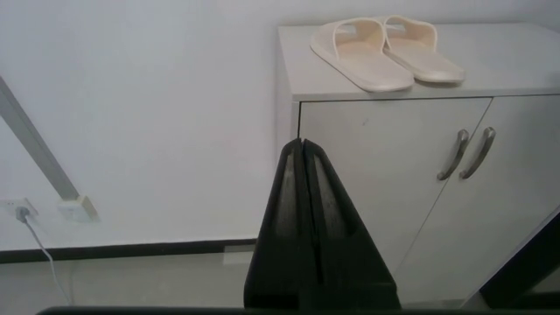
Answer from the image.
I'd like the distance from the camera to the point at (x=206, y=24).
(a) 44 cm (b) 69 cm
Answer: (a) 44 cm
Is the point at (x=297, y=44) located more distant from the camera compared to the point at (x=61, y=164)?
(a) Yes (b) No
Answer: (b) No
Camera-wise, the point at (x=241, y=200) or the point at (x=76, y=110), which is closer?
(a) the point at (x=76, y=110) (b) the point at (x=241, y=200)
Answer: (a) the point at (x=76, y=110)
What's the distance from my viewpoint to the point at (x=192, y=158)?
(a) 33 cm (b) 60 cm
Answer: (b) 60 cm
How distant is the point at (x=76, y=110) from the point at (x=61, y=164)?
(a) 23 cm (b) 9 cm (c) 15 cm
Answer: (c) 15 cm
